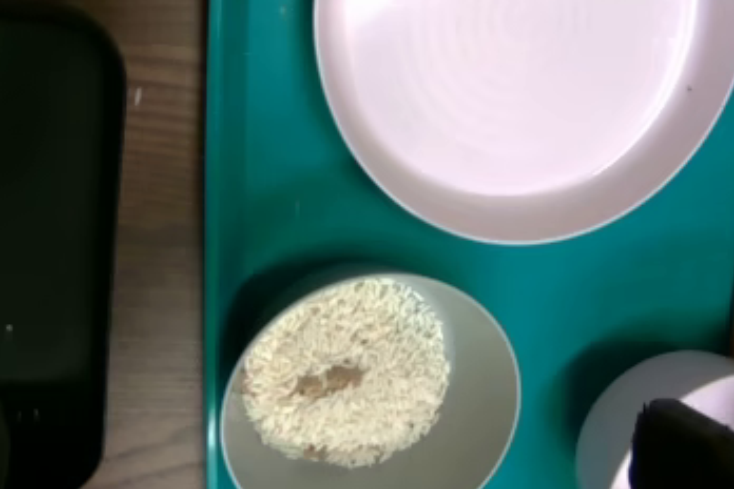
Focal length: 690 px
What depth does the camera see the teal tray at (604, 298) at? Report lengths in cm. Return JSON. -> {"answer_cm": 33.0}
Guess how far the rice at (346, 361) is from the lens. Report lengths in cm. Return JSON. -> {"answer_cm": 29.1}
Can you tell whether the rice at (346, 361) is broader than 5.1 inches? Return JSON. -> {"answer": false}
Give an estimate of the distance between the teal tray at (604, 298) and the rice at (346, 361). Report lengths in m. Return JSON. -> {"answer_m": 0.133}
